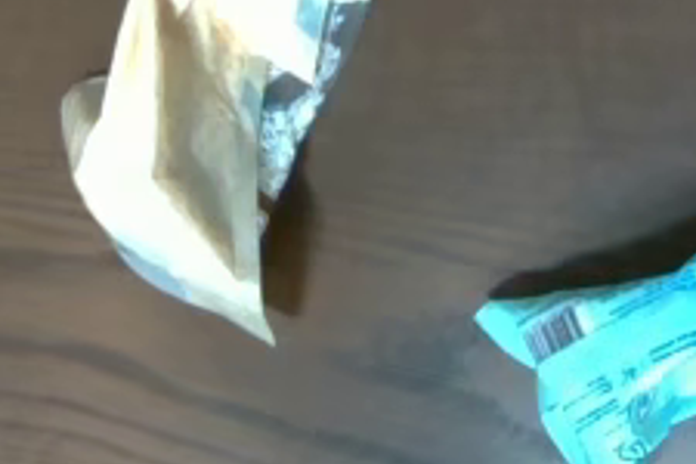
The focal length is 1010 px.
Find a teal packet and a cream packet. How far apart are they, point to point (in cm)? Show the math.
Teal packet: pixel (648, 351), depth ≈ 31.4 cm
Cream packet: pixel (187, 125), depth ≈ 38.0 cm
Offset across the image ≈ 16.6 cm
Depth offset = 38.0 - 31.4 = 6.6 cm
Straight-line distance = √(offset across the image² + depth offset²) = √(16.6² + 6.6²) = 17.9 cm
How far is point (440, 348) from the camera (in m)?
0.386
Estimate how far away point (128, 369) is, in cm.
44.5
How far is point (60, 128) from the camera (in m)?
0.464
